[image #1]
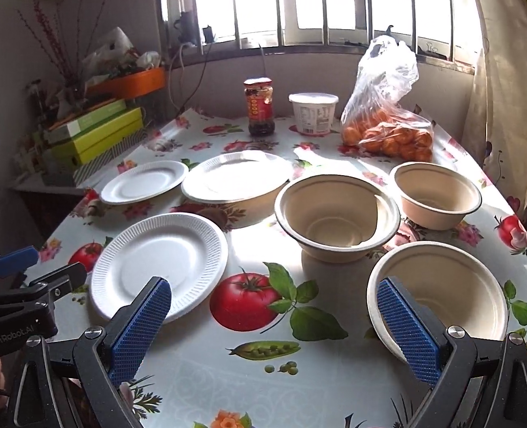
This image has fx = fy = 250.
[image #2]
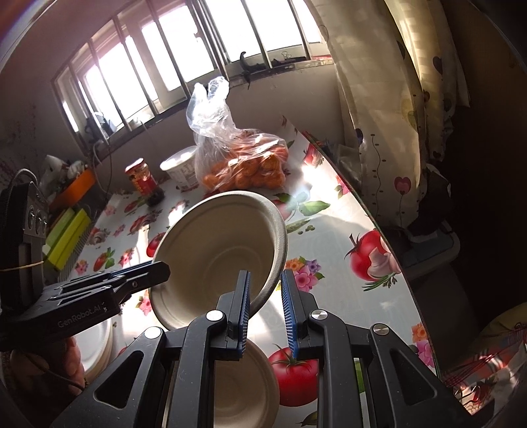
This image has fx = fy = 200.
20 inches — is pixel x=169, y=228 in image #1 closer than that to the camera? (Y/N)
Y.
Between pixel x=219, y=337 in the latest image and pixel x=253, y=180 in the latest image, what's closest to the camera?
Pixel x=219, y=337 in the latest image.
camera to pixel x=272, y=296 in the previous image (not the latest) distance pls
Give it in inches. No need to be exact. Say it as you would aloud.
Nine inches.
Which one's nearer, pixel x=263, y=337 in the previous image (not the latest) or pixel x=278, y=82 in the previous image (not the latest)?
Pixel x=263, y=337 in the previous image (not the latest).
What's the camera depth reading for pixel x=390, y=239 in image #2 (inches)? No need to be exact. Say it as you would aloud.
Twenty-two inches.
